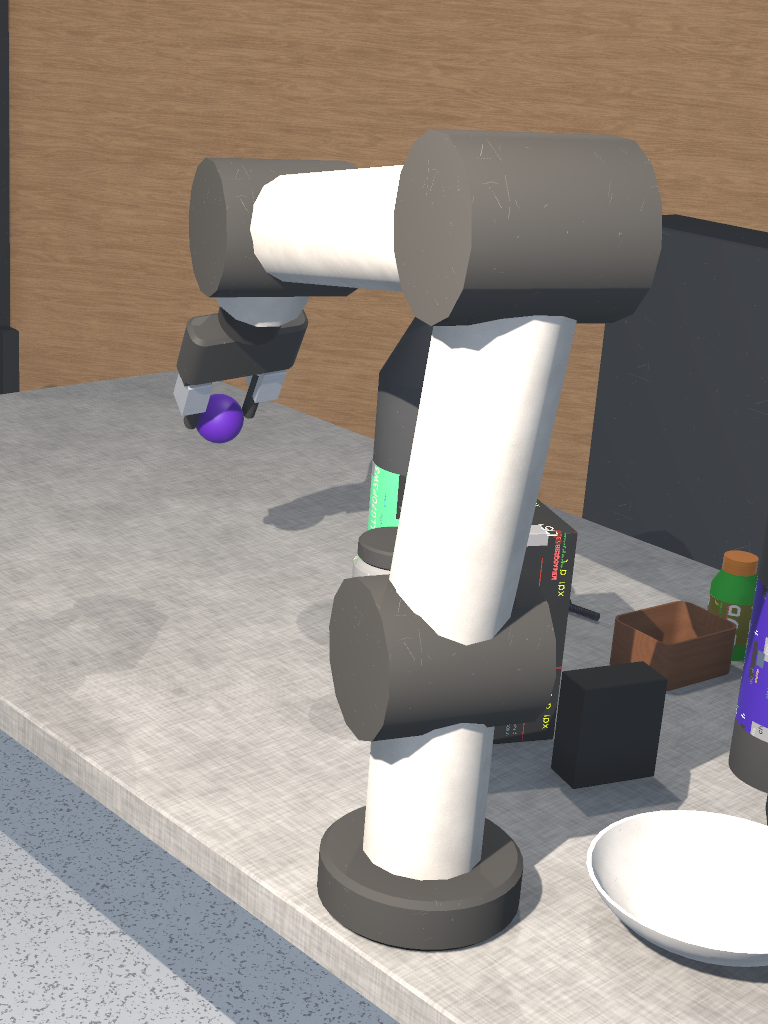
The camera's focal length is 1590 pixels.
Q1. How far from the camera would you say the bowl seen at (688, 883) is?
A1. 1.052m

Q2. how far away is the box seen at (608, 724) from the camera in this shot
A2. 1.163m

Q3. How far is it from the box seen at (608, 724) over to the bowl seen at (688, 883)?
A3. 0.148m

